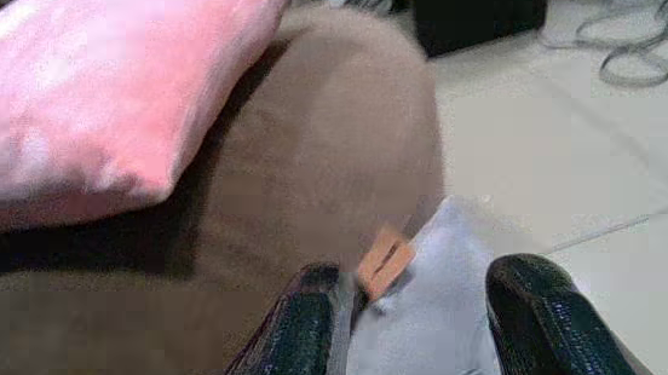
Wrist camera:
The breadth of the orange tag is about 4.5 cm.
